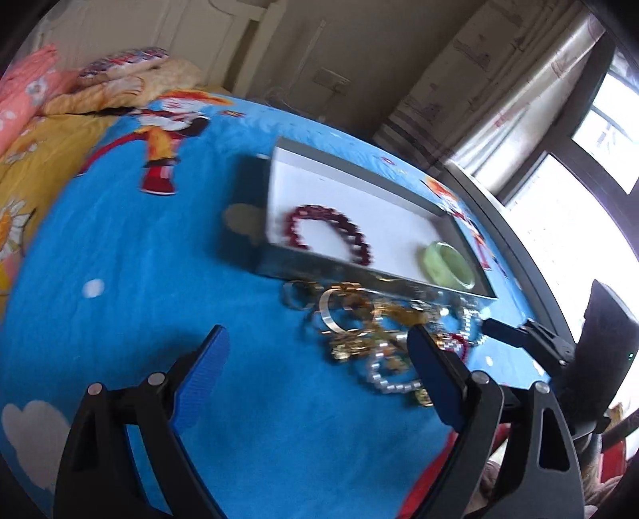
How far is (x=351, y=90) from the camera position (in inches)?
38.73

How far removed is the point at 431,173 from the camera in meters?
0.776

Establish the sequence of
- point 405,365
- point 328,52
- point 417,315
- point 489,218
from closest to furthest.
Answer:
point 405,365
point 417,315
point 489,218
point 328,52

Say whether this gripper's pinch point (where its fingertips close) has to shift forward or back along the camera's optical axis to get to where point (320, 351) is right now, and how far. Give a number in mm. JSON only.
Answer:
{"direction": "forward", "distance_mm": 22}

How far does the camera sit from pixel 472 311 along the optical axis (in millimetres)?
264

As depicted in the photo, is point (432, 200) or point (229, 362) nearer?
point (229, 362)

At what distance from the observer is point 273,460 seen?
0.097 metres

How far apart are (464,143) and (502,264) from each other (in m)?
0.439

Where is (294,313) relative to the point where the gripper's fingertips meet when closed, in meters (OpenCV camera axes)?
(-0.016, -0.001, 0.032)

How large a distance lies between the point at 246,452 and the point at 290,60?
1.232 meters

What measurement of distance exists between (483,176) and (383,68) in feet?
2.290

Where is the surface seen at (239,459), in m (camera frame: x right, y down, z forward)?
(-0.040, 0.100, 0.090)

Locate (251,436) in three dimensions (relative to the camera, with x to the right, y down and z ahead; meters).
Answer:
(-0.035, 0.090, 0.101)

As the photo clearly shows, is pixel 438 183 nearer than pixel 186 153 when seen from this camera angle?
No

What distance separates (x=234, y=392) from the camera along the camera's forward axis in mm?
113

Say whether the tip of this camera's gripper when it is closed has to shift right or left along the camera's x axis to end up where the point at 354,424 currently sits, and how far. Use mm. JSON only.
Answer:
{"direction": "right", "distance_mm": 23}

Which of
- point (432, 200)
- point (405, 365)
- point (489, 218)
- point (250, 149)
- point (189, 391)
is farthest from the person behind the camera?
point (489, 218)

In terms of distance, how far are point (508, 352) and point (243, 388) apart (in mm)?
350

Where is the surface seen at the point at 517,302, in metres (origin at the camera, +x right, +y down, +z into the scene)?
(0.420, 0.084, 0.390)

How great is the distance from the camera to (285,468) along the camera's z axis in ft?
0.315

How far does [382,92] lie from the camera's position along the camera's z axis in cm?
99.7

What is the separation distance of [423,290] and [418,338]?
11.6cm

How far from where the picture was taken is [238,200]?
20.6 cm

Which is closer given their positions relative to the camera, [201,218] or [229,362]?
[229,362]

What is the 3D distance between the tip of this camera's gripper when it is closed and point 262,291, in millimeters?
51

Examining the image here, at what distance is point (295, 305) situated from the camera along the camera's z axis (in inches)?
6.52

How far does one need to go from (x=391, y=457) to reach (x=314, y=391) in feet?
0.241
